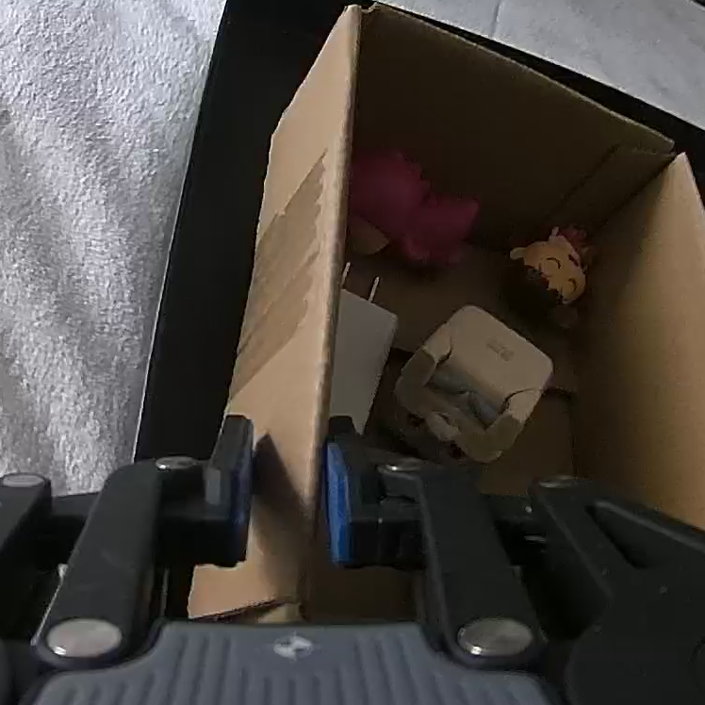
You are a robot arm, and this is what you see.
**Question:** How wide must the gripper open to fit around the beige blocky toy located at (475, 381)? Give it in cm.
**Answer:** 4.3 cm

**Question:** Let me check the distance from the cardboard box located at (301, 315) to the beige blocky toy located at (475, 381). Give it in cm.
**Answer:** 8.0 cm

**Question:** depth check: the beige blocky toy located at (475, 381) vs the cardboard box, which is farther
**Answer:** the beige blocky toy

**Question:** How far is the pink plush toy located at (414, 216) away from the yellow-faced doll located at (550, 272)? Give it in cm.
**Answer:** 6.6 cm

